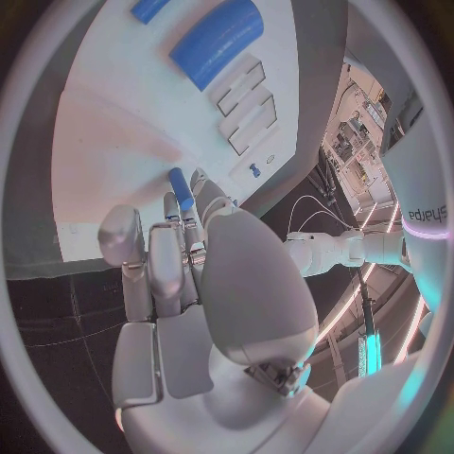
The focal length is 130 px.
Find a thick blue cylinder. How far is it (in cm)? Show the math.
Position in the image: (183, 194)
Edges: (173, 168), (189, 208)
Span in pixels = sqrt((189 - 173)^2 + (208 - 168)^2) = 43 px
Real span ≈ 4.3 cm
Depth = focal length * real span / span in pixels = 130 * 4.3 / 43 = 13.0 cm
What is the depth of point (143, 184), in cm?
13.4
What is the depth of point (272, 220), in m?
0.73
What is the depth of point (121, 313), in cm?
48.4
